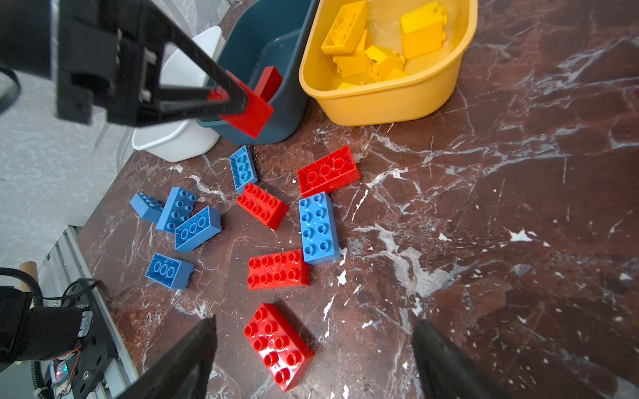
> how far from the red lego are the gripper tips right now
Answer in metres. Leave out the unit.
0.127
